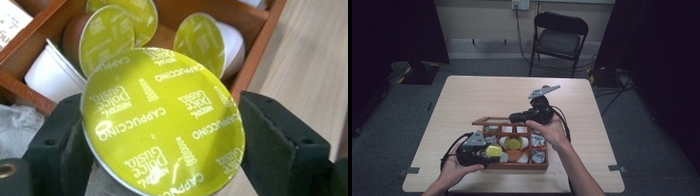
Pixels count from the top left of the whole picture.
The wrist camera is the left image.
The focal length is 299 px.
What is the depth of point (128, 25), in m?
0.21
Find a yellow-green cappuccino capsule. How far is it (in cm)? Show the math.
Position in the image: (162, 124)
Edges: (102, 64), (223, 185)
Size in the image = √((223 - 102)² + (185 - 64)²) = 171 px
True size ≈ 5.2 cm
Depth = focal length × true size / size in the image = 299 × 5.2 / 171 = 9.1 cm
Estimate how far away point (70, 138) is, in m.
0.07
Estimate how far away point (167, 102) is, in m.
0.09
